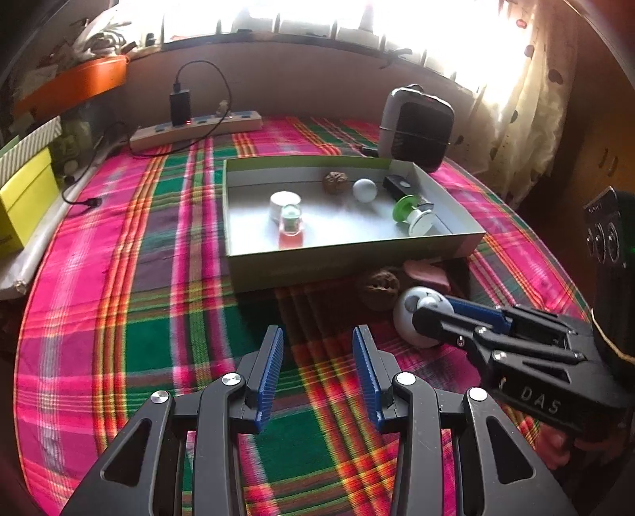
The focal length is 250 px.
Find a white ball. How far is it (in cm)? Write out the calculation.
Position in the image: (364, 190)
Edges: (352, 190), (377, 190)
Span in the image = 377 − 352 = 25 px
Real span ≈ 2.7 cm
Depth = focal length × real span ÷ span in the image = 250 × 2.7 ÷ 25 = 27.0 cm
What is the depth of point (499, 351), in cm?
8.2
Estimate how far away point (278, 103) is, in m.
0.487
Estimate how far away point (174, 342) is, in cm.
13.1
